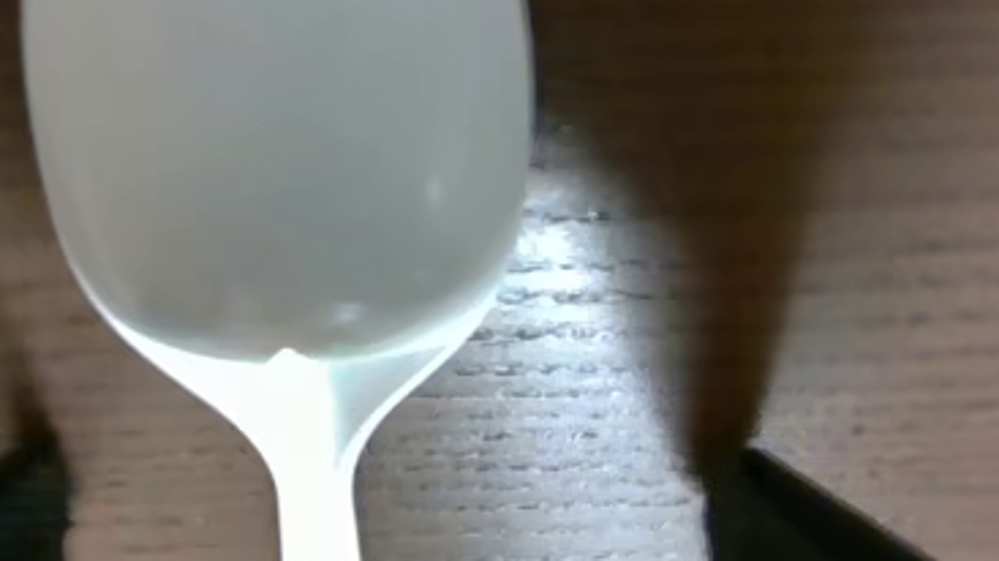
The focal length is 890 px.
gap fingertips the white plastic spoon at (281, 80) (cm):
5.2
